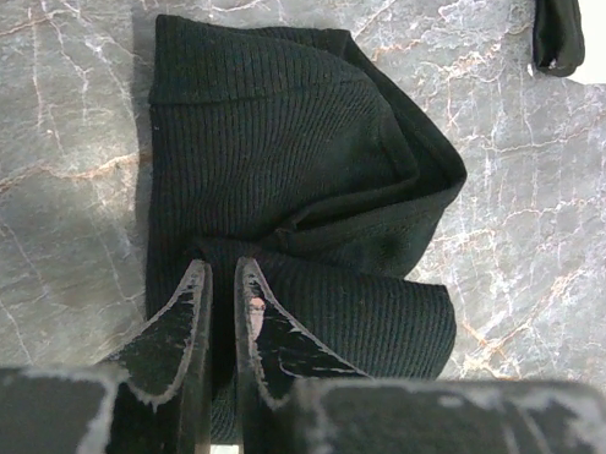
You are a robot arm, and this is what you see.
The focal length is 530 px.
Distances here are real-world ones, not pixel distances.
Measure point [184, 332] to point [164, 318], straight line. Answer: about 8 millimetres
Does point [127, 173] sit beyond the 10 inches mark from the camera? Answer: no
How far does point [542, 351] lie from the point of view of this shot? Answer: about 282 millimetres
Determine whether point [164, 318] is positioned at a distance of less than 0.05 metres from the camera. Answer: no
